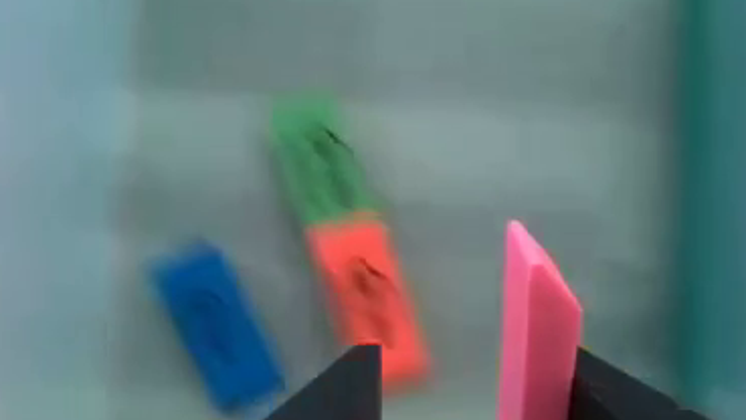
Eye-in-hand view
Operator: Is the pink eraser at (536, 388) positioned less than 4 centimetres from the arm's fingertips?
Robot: Yes
